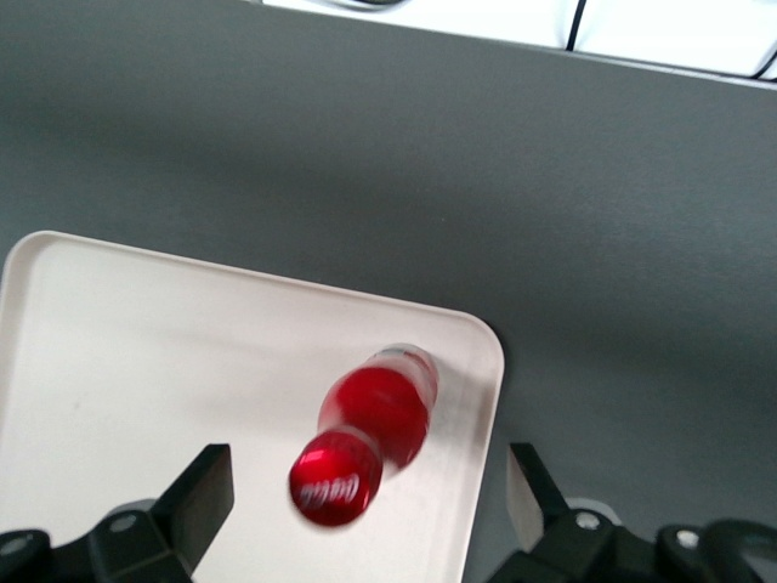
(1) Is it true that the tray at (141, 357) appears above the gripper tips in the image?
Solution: yes
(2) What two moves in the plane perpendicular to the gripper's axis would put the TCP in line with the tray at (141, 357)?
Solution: left by 18.2 centimeters and down by 2.1 centimeters
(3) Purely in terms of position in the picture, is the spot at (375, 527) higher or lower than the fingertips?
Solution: lower
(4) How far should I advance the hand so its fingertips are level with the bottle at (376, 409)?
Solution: roughly 4.6 centimeters
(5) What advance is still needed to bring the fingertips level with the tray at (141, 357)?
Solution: roughly 19.4 centimeters
